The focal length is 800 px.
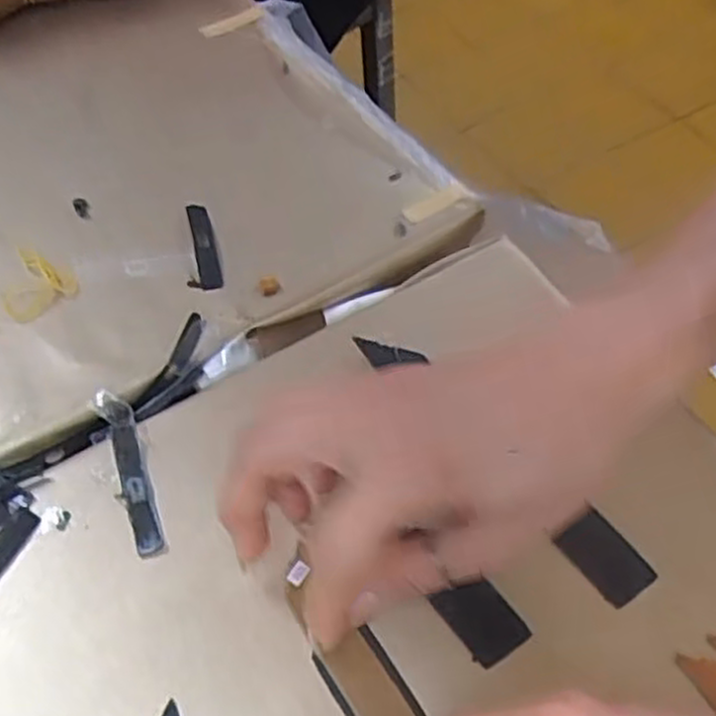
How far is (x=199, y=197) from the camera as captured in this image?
1.286 ft

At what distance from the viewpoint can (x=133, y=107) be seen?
0.43 m

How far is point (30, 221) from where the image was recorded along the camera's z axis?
1.227ft

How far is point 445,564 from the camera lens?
0.838 ft

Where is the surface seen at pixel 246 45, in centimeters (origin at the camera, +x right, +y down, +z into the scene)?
(-6.6, -18.0, 47.8)

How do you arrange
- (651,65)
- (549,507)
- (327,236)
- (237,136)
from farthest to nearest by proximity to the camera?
(651,65)
(237,136)
(327,236)
(549,507)

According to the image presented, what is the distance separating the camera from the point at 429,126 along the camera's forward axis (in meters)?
1.63

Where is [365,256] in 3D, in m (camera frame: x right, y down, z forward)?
(0.003, -0.047, 0.378)

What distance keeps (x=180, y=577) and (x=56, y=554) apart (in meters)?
0.05

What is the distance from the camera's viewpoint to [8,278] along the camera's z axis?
35.1 centimetres

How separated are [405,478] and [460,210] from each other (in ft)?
0.68

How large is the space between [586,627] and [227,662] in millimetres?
127

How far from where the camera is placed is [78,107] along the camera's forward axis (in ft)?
1.40

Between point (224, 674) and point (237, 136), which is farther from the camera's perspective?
point (237, 136)

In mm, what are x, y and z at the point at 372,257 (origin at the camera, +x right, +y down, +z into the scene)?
(6, -46, 378)

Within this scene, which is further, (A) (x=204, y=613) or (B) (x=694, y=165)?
(B) (x=694, y=165)

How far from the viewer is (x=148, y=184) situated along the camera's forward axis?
1.306ft

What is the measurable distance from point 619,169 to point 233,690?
1.58m

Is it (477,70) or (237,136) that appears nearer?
(237,136)

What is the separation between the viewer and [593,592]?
0.946 feet

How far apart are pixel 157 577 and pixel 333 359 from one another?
0.390ft

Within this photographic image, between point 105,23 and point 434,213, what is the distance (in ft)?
0.79

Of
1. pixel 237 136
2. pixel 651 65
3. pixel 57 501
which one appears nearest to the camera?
pixel 57 501
